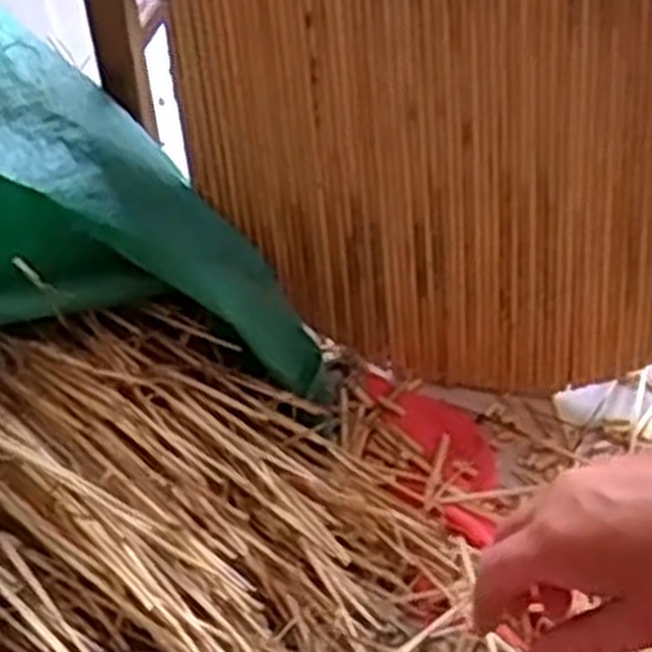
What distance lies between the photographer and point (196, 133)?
0.882 meters

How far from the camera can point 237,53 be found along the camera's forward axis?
0.836 meters

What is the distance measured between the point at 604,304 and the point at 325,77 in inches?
12.98

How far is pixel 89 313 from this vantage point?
0.843 meters

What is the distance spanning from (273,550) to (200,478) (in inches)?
3.12

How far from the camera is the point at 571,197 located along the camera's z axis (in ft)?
2.820

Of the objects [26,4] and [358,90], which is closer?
[358,90]

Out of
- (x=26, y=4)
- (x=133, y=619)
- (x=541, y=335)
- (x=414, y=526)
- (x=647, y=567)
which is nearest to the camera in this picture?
(x=647, y=567)

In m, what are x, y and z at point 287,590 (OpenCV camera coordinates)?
(-0.028, 0.200, 0.761)

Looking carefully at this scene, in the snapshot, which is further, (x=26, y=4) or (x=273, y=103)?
(x=26, y=4)

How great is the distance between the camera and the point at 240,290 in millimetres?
833

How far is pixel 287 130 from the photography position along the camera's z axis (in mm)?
865

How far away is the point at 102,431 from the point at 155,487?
6.8 centimetres

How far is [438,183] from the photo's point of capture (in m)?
0.873

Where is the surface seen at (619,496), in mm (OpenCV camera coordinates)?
(109, 64, 367)

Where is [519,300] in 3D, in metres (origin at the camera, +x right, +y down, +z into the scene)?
(0.182, -0.024, 0.926)

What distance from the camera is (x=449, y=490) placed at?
2.868ft

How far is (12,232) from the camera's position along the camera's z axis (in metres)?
0.823

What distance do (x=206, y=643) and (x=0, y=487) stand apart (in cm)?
21.0

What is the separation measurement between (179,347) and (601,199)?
38.7 cm

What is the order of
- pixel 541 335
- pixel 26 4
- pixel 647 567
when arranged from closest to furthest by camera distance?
pixel 647 567 < pixel 541 335 < pixel 26 4

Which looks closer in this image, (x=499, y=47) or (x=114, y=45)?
(x=499, y=47)

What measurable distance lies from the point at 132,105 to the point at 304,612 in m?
0.543
